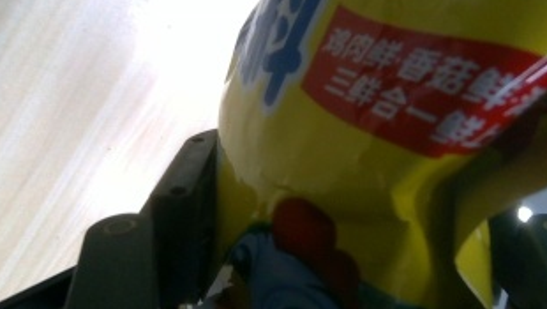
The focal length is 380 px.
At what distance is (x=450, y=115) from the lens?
5.3cm

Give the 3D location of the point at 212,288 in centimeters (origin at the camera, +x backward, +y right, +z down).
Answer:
(-7.9, -1.2, 2.7)

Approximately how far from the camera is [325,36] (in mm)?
60

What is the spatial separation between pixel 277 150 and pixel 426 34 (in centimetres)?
3.0

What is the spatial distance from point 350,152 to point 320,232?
0.048 ft

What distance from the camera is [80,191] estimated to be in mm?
283

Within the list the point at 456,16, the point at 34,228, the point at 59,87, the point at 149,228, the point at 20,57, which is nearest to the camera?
the point at 456,16

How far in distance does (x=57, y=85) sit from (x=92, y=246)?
166mm

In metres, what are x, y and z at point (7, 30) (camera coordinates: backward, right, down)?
(-0.157, -0.110, -0.051)

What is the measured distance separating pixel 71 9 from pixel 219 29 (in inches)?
6.09

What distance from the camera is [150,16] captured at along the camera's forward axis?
0.232m

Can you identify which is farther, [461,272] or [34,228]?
[34,228]

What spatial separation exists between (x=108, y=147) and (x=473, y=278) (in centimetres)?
26.7

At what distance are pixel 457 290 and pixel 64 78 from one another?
0.675 ft

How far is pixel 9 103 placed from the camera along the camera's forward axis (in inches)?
7.14

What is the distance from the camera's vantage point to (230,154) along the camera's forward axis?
7.9cm

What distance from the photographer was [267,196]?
70 mm

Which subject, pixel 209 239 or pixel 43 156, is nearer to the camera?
pixel 209 239

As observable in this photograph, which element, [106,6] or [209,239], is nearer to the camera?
[209,239]

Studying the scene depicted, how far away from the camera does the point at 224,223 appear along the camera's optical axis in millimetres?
81

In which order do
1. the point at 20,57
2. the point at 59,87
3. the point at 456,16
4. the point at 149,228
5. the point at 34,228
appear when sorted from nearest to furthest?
the point at 456,16, the point at 149,228, the point at 20,57, the point at 59,87, the point at 34,228

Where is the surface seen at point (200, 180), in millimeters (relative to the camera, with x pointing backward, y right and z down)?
(-83, -16, 6)

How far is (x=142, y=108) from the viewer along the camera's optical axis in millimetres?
291
